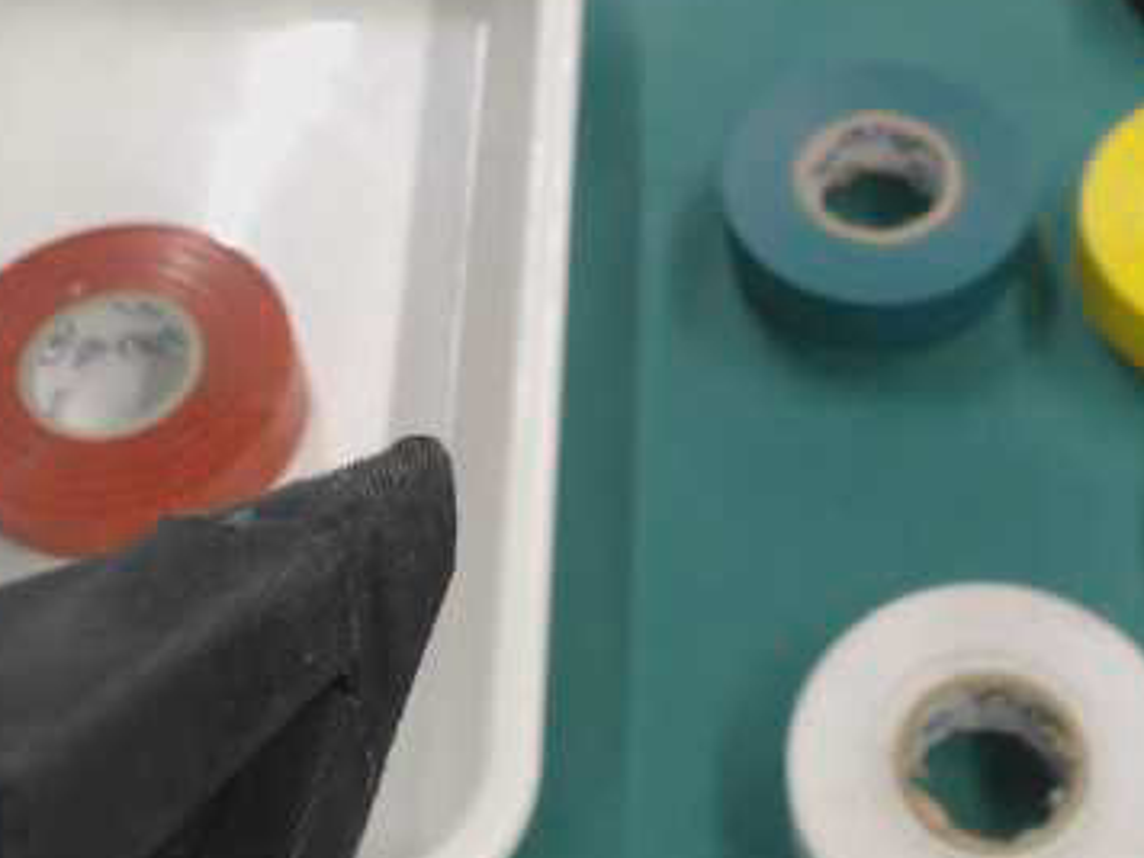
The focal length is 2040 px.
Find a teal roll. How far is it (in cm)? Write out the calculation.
Position in the image: (878, 184)
Endpoints: (724, 205), (1033, 205)
Apparent size = 1033 - 724 = 309 px
True size ≈ 6.9 cm
Depth = focal length · true size / apparent size = 2040 · 6.9 / 309 = 45.6 cm
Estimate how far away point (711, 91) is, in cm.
50.4
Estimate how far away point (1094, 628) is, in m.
0.399
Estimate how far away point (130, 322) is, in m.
0.445
